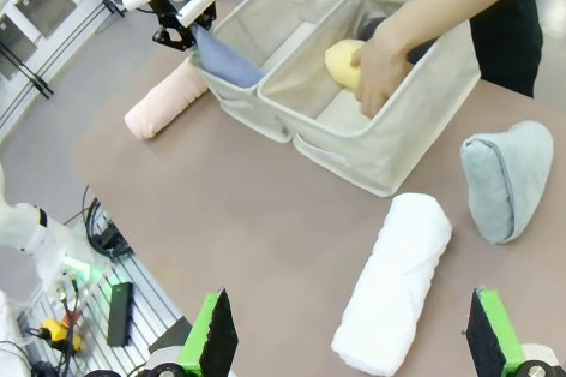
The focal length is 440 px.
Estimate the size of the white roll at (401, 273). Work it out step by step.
Actual span ≈ 21.7 cm
Opposite edges: (360, 369), (433, 199)
Apparent span = √((433 - 360)² + (369 - 199)²) = 185 px
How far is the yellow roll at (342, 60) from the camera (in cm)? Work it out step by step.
Actual span ≈ 7.4 cm
Opposite edges: (340, 83), (345, 40)
Apparent span = √((345 - 340)² + (83 - 40)²) = 43 px
Depth = focal length × actual span / apparent span = 440 × 7.4 / 43 = 75.7 cm
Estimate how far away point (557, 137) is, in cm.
58.4
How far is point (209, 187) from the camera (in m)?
0.767
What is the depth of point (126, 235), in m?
0.787
